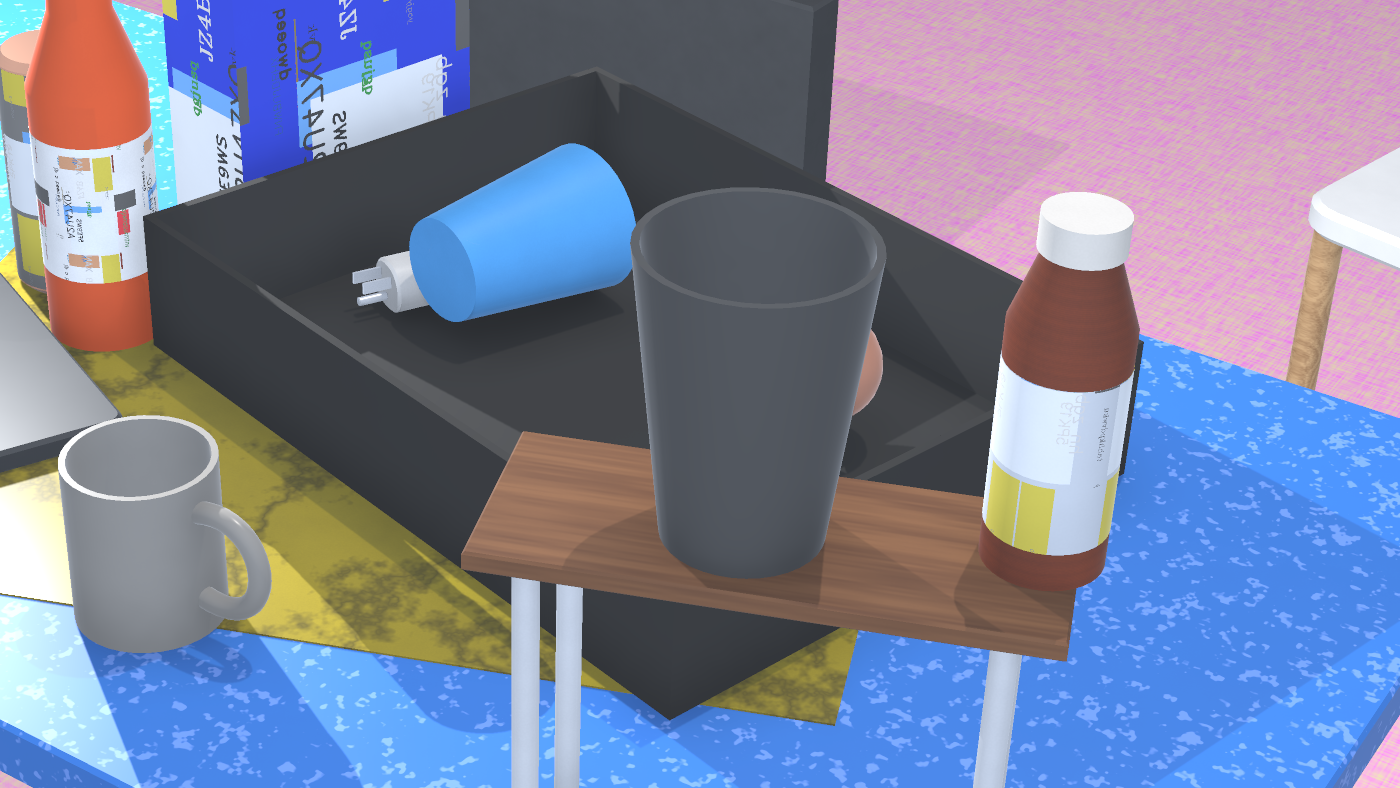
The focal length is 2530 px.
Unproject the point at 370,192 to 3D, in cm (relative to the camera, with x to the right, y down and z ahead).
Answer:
(-17.8, -10.9, 136.2)

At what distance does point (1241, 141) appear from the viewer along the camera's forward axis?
11.286 feet

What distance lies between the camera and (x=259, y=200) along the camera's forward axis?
1312 mm

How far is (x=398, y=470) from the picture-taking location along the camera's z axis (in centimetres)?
116.3

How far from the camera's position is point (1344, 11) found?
151.55 inches

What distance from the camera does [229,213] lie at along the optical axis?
4.270 feet

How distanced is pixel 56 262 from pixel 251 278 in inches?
4.05

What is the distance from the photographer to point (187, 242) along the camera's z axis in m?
1.248

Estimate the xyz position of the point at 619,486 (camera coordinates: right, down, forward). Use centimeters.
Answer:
(-2.9, 3.3, 90.9)

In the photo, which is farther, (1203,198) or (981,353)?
(1203,198)

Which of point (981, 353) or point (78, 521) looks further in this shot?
point (981, 353)

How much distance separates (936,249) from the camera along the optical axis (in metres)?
1.281

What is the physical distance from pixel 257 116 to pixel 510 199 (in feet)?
0.462

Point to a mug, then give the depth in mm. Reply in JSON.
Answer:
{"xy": [152, 542], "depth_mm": 1060}

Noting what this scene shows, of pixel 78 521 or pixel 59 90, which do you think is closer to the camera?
pixel 78 521

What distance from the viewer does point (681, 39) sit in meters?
2.743

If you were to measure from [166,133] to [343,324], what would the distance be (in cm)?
26.5

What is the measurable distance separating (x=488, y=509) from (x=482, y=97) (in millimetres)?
2088
